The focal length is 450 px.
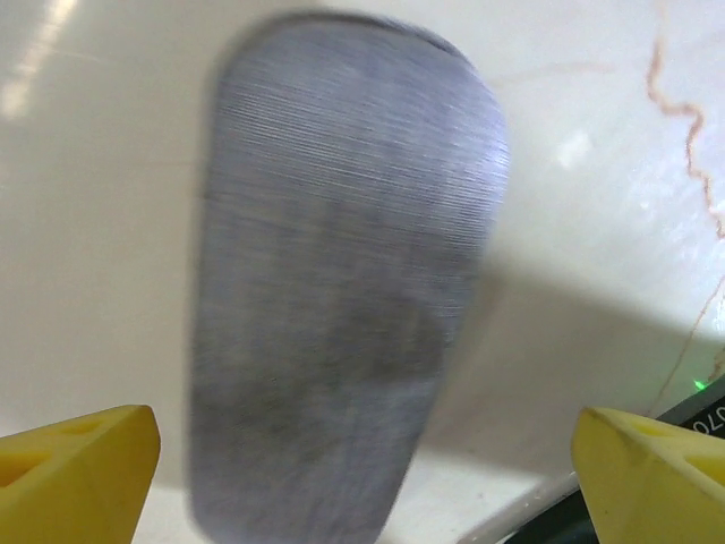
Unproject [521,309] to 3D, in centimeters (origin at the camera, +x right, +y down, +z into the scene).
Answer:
(4.8, 1.2, 13.0)

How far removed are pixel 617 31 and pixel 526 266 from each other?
61 millimetres

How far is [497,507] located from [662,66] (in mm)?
150

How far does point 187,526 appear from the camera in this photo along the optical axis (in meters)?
0.17

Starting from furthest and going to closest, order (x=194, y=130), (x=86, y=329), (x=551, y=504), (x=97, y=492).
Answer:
1. (x=551, y=504)
2. (x=86, y=329)
3. (x=194, y=130)
4. (x=97, y=492)

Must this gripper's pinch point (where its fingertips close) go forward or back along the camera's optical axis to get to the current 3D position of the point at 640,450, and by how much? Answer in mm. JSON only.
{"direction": "back", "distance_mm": 20}

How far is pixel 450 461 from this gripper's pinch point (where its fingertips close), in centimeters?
7.6

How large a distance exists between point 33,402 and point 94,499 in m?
0.10

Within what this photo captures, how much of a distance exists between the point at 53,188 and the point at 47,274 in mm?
28

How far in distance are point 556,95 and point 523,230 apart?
35mm

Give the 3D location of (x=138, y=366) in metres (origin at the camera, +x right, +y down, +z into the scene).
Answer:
(-0.072, 0.031, 0.144)

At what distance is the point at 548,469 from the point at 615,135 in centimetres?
11.3

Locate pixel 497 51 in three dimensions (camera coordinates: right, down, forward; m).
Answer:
(0.033, -0.052, 0.104)

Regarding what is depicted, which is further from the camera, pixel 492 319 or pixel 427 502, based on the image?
pixel 427 502

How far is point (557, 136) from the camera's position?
0.364 ft

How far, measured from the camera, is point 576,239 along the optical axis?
12.1cm

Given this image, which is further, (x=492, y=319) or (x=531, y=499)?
(x=531, y=499)

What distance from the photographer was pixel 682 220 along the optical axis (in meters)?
0.12

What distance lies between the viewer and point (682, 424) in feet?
0.48

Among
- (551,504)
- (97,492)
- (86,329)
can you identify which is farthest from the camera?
(551,504)

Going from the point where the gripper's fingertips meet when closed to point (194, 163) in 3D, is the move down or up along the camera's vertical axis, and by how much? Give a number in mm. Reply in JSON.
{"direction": "up", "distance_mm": 62}

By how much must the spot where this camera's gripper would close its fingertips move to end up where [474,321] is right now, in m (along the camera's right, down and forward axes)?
(0.033, -0.019, 0.039)

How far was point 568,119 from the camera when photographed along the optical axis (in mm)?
109

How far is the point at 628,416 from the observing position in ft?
0.28

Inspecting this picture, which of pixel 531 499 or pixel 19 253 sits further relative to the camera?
pixel 531 499

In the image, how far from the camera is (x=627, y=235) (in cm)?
12.0

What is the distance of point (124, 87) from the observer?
110mm
